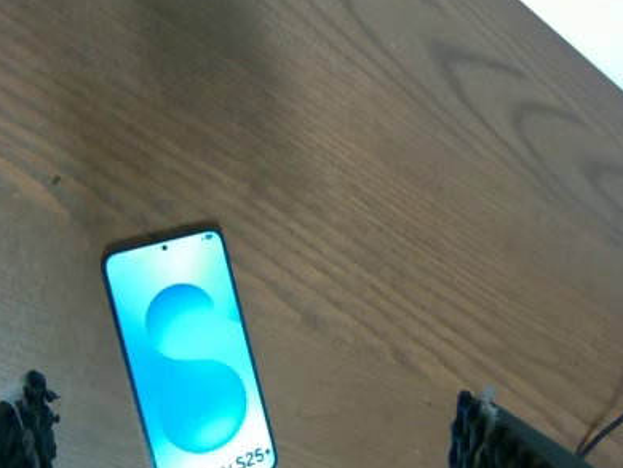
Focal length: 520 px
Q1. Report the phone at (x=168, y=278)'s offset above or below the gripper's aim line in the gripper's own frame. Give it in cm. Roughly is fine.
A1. 8 cm down

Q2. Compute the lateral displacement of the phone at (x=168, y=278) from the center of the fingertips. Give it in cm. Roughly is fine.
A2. 5 cm to the left

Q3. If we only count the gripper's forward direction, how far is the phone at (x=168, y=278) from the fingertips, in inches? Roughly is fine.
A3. 8 in

